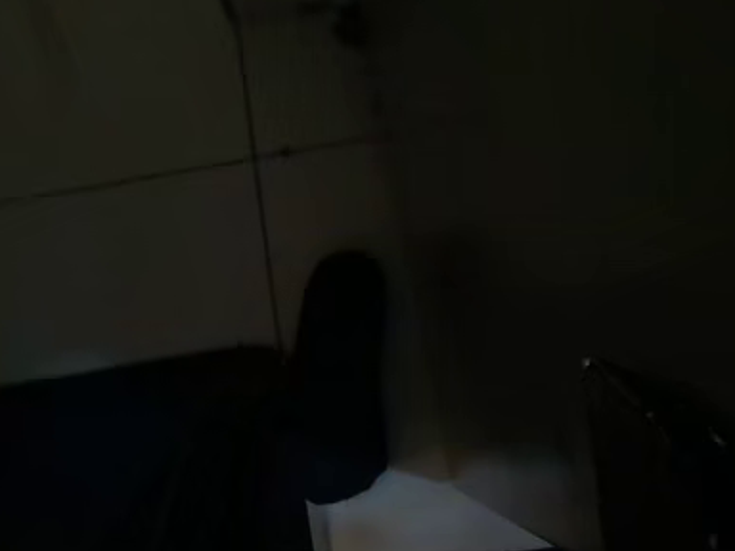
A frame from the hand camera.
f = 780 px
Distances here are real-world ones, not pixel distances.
Operator: what is distance between point 598,418 and point 420,460
Robot: 23.0 in.
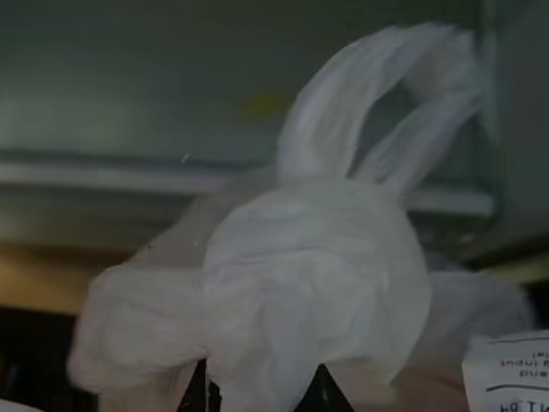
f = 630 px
Operator: what is distance between point 268,378 and the white plastic bag at 314,269
Robot: 0.8 in.
